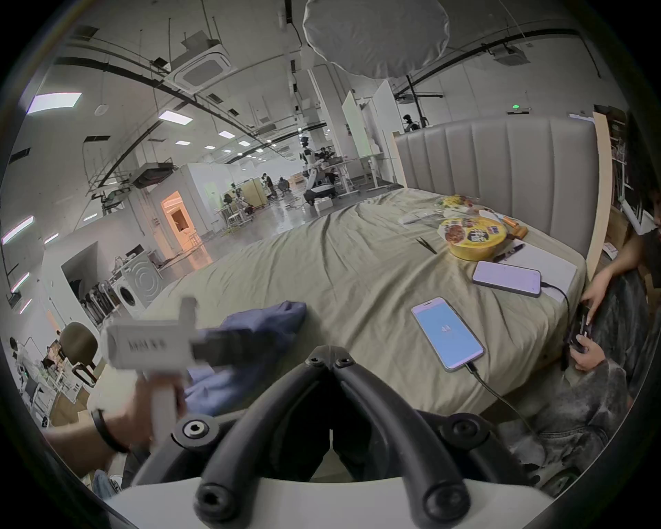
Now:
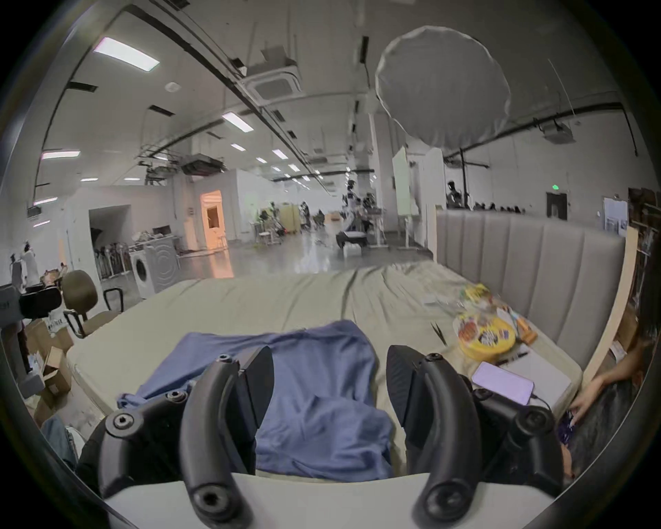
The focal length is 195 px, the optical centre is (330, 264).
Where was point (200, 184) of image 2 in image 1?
[156, 192]
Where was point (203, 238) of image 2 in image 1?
[176, 242]
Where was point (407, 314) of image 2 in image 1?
[389, 237]
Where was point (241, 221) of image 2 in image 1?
[207, 213]
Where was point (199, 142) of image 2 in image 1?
[143, 152]
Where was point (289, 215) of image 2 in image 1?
[252, 191]
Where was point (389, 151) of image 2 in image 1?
[337, 100]
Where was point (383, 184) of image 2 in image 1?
[338, 133]
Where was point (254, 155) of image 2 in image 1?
[201, 144]
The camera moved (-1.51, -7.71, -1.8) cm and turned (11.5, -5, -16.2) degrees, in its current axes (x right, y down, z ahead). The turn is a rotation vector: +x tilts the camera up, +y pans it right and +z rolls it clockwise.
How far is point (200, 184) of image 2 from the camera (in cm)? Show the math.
Match in image 1: (156, 192)
Lens distortion: too large to triangulate
Depth ≈ 620.1 cm
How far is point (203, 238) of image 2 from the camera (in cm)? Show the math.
Match in image 1: (176, 242)
Lens distortion: too large to triangulate
Depth ≈ 654.7 cm
